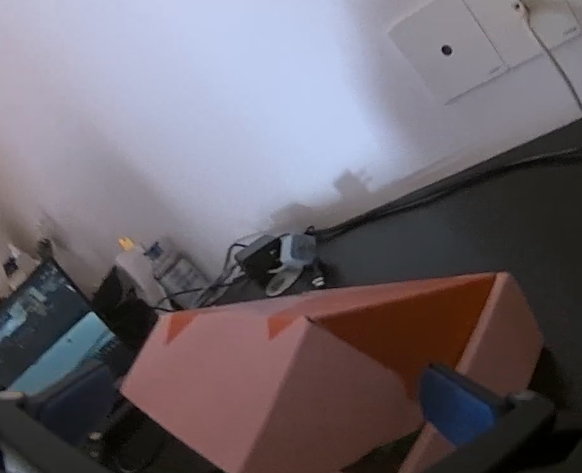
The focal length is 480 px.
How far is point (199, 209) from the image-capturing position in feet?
2.436

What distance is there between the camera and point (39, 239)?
3.662 feet

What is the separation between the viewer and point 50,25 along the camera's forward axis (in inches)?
24.67

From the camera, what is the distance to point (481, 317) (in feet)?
0.669

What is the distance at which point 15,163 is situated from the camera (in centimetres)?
94.9

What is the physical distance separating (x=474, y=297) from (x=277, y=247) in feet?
1.384

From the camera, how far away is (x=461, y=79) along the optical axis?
419mm

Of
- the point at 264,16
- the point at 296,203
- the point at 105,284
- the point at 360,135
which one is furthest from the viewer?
the point at 105,284

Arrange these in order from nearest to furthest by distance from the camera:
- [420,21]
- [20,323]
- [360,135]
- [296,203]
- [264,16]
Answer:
[420,21], [264,16], [360,135], [296,203], [20,323]

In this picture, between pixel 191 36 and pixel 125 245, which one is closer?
pixel 191 36

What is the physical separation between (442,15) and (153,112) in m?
0.431

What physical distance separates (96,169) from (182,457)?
585mm

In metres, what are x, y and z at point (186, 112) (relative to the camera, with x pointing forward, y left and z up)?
(0.625, 0.142, 0.172)

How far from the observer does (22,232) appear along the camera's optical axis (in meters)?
1.152

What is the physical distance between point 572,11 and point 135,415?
0.656m

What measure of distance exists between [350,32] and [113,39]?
349mm

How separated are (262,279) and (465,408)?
521 millimetres

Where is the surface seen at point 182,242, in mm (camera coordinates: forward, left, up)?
(825, 192, -10)

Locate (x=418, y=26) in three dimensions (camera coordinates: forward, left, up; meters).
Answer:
(0.406, -0.122, 0.198)

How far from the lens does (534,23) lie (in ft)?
1.134

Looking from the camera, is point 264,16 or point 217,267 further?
point 217,267

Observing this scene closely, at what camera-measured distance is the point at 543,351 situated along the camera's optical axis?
22.8 cm

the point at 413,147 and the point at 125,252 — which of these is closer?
the point at 413,147
